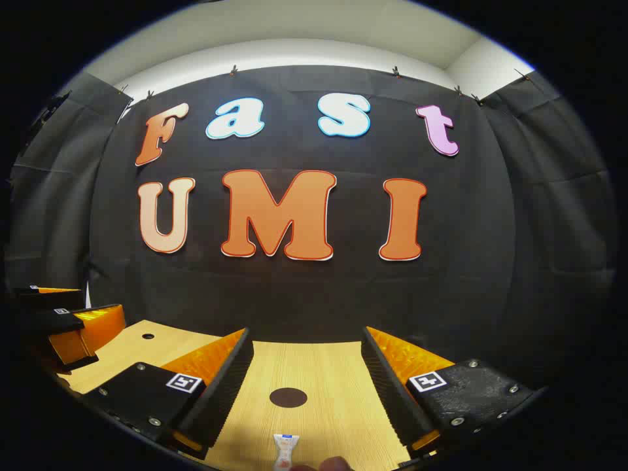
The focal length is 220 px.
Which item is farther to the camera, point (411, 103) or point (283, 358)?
point (411, 103)

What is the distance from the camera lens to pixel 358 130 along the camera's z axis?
62.3 cm

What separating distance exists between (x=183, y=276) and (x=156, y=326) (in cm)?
32.9

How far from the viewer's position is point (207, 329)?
60.6 centimetres

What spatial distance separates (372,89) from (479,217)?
0.73m

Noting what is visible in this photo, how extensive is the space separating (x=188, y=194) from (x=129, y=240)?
320 mm

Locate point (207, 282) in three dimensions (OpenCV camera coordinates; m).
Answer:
(-0.346, 0.174, 0.601)

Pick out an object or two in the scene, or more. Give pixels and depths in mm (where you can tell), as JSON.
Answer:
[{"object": "white toothpaste tube", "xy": [284, 450]}, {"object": "dark round coaster", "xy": [288, 397], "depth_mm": 344}]

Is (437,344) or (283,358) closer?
(283,358)

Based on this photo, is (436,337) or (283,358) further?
(436,337)

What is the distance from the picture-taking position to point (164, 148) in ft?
1.86

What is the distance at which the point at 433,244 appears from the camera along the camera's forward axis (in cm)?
65.7

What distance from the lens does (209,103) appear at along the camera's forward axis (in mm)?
585

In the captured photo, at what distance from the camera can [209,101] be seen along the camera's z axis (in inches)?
23.02

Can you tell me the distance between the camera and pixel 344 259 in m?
0.63

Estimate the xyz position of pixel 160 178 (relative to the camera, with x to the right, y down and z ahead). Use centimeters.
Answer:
(-53.6, -23.5, 56.9)

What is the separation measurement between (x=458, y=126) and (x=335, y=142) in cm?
62.6

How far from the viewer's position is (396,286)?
652mm
